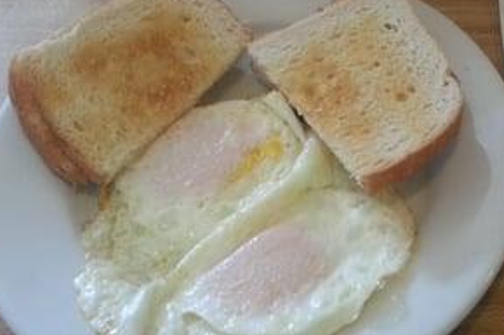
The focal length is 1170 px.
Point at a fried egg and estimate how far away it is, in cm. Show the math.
Pixel: (235, 242)
Opposite edges: (79, 276), (402, 203)
Apparent size = √((402 − 79)² + (276 − 203)²) = 331 px
Actual size ≈ 14.8 cm
Distance = focal length × actual size ÷ apparent size = 1170 × 14.8 ÷ 331 = 52.3 cm
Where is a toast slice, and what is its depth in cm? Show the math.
Pixel: (122, 75)
Opposite edges: (32, 143), (221, 2)
Apparent size = √((221 − 32)² + (143 − 2)²) = 236 px
Actual size ≈ 11.5 cm
Distance = focal length × actual size ÷ apparent size = 1170 × 11.5 ÷ 236 = 57.0 cm
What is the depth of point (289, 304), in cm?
50.0
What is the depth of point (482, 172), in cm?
53.7
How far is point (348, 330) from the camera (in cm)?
49.3
